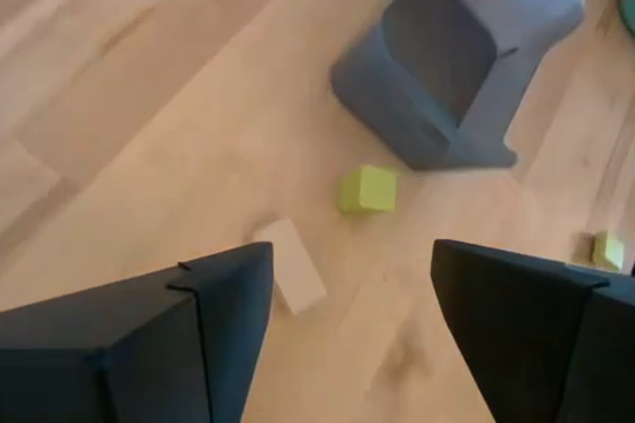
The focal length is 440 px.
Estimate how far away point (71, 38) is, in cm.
25.6
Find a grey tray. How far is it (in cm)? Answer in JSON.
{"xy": [447, 67], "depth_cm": 39.6}
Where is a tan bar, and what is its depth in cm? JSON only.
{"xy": [290, 266], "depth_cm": 29.6}
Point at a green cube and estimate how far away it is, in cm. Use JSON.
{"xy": [369, 191], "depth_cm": 30.8}
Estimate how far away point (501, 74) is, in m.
0.408
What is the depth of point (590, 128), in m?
0.491
